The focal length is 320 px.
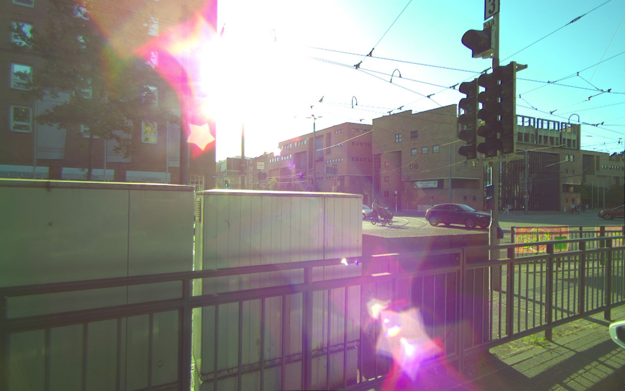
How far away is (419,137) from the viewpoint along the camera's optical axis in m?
67.7

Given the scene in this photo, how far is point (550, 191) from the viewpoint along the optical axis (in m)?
70.5

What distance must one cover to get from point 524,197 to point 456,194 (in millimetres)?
11434

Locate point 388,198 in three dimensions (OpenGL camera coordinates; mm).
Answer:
(16930, -173, -74021)

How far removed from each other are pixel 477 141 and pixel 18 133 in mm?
28101

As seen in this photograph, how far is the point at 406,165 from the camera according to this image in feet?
230

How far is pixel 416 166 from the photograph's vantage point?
68253 millimetres

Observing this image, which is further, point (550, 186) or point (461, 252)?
point (550, 186)

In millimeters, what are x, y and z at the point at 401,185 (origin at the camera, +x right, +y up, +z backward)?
(17042, 2408, -63290)

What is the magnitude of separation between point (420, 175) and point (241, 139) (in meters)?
45.7

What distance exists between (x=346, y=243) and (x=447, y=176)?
49.9 meters

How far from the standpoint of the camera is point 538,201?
67.4 meters

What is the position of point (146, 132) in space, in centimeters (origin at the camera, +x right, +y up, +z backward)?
(-1340, 503, -2555)

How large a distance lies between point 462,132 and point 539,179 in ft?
251

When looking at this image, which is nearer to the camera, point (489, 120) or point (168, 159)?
point (489, 120)

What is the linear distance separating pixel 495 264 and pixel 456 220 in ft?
46.1

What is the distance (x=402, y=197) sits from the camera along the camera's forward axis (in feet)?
232

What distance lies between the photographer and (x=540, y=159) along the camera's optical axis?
67.5 meters

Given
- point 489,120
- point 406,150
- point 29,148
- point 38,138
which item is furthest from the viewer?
point 406,150

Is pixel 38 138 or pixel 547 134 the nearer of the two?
pixel 38 138

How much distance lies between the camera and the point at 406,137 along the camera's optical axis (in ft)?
230

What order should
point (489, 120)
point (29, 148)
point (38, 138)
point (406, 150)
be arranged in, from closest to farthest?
1. point (489, 120)
2. point (38, 138)
3. point (29, 148)
4. point (406, 150)

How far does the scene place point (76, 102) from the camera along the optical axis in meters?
11.4
